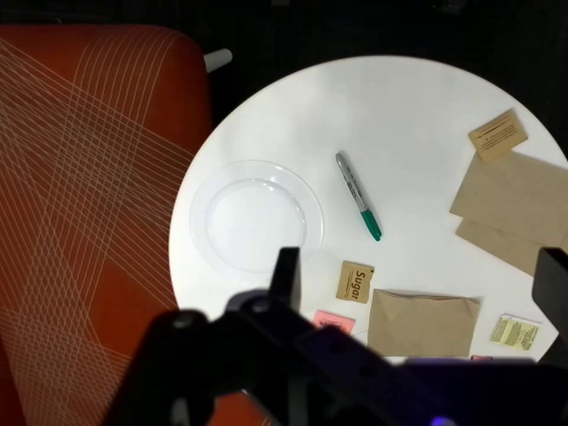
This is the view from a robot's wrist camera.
Prompt: Which side edge, left or right, would the green cap near (371,225) leave the frame through if it took the longest horizontal path out?
A. right B. left
Response: B

Prompt: Interpolating halfway from the green cap near (371,225) toward the yellow packet near (516,333), is the new point to the left or right of where you started?
A. left B. right
Response: B

Prompt: If a sideways scanning beam hits the yellow packet near (516,333) after the sugar packet near (355,282), is it travelling toward the left or right?
A. left B. right
Response: B

Prompt: Were the wrist camera rolled upside down about its lens axis, would the sugar packet near (355,282) show up to the right or left of the tan packet near (498,135)?
A. right B. left
Response: A

Prompt: Pushing it away from the image centre, which direction does the tan packet near (498,135) go: right or left?
A. left B. right
Response: B

Prompt: If a pan meant to centre the folded brown napkin near (424,324) went the right way but far too far, which edge of the view would the folded brown napkin near (424,324) drift toward, right or left?
A. left B. right
Response: A

